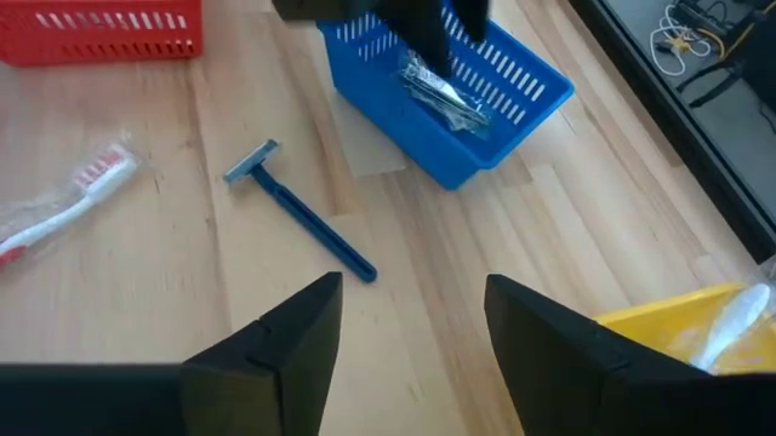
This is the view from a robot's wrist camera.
Q: Suppose a straight sweep across the picture passes the red-bristled toothbrush seen at (x=109, y=179) and then the blue razor seen at (x=298, y=208). Does it end on the left or right side? Answer in JSON.
A: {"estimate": "right"}
Q: If a person has spotted the blue razor seen at (x=298, y=208), is looking leftward in the picture the right advice for finding the red-bristled toothbrush seen at (x=109, y=179)? Answer in JSON.
A: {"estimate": "yes"}
